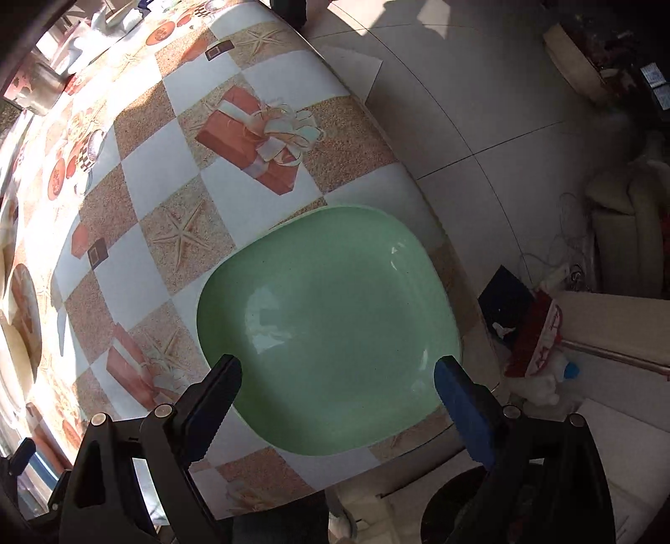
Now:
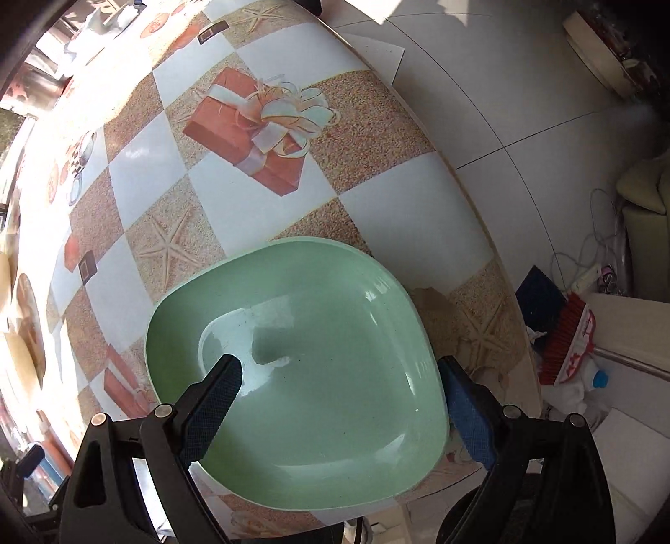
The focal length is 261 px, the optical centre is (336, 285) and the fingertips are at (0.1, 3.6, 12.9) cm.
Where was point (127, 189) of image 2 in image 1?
[141, 184]
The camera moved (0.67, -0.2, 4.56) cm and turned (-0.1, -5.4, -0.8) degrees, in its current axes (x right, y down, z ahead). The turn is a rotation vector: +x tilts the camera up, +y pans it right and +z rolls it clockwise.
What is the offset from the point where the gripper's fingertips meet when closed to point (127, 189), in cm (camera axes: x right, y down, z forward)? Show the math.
In image 1: (141, 184)
Lens distortion: too large to triangulate
Depth ~ 13.8 cm
Right of the camera ~ -15.6 cm
Down from the camera ~ -7.2 cm
From the fingertips = (right, down, depth) - fingertips = (-15.6, -7.2, 13.8) - (0.1, 3.6, 12.9) = (-15.7, -10.8, 0.9) cm
Between the fingers? no
